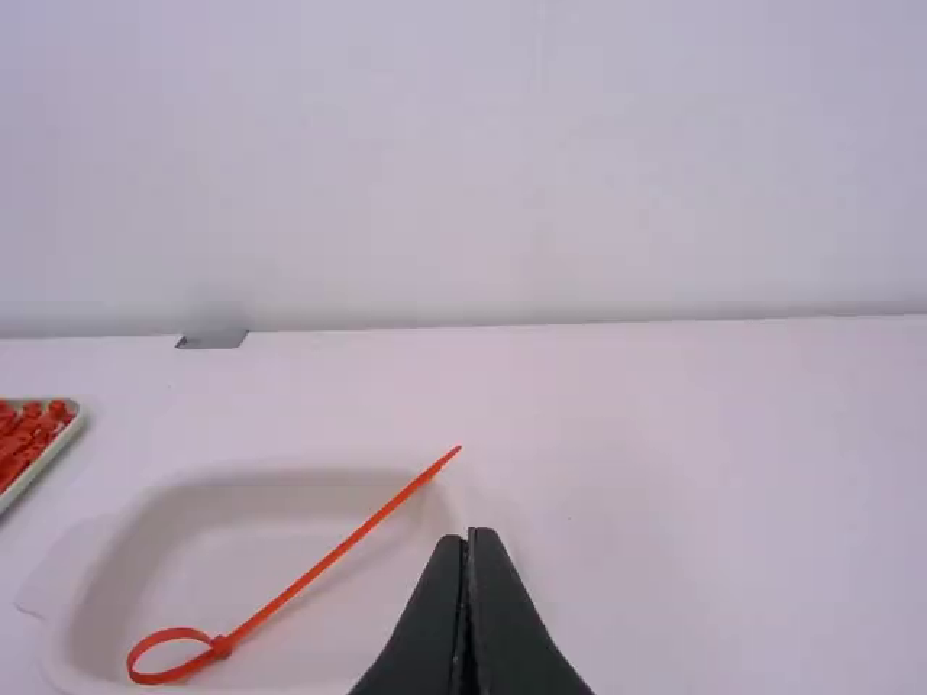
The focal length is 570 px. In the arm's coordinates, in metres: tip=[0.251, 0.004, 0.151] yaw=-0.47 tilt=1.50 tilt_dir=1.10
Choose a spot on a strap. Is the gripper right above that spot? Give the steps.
Strap: pixel (220, 645)
Spot straight below the gripper: below the picture
Gap right in the picture: about -0.126 m
Gap up in the picture: about 0.105 m
Picture right, in the arm's axes = (cos(yaw), sin(yaw)) = (cos(-0.47), sin(-0.47)) = (0.892, -0.453)
Picture up, in the arm's axes = (-sin(yaw), cos(yaw)) = (0.453, 0.892)
Move = gap right * picture right + gap up * picture up = -0.126 * (0.892, -0.453) + 0.105 * (0.453, 0.892) = (-0.065, 0.151) m
New position = tip + move = (0.251, 0.004) + (-0.065, 0.151) = (0.186, 0.155) m
Length of the move = sqrt((-0.065)^2 + 0.151^2) = 0.164 m
Lined up (within 0.02 m)? 0.164 >= 0.02, so no
